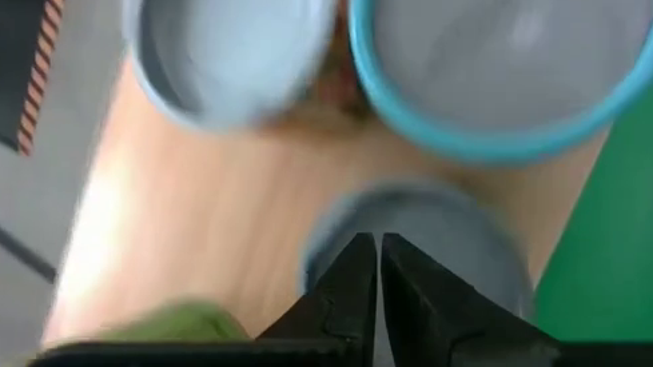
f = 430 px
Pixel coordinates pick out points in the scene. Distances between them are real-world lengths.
the spot at pixel column 225, row 310 → the spot at pixel column 426, row 323 length - 12.8 cm
camera-nearest of the spot at pixel column 225, row 310 and the spot at pixel column 561, row 106 - The spot at pixel column 561, row 106
camera-to-spot at pixel column 351, row 146 distance - 15.6 cm
